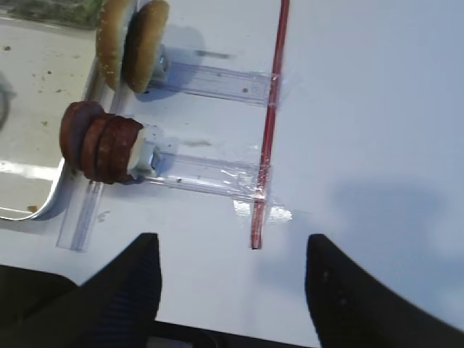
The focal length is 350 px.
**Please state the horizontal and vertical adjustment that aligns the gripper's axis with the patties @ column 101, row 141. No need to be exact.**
Left: 11 centimeters, down: 2 centimeters

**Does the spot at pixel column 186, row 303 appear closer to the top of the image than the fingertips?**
No

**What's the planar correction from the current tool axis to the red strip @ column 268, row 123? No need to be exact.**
Right: 4 centimeters, down: 3 centimeters

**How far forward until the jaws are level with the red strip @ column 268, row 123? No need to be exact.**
About 27 centimeters

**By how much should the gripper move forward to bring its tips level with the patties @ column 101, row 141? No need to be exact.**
About 20 centimeters

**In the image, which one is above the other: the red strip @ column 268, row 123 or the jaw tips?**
The red strip @ column 268, row 123

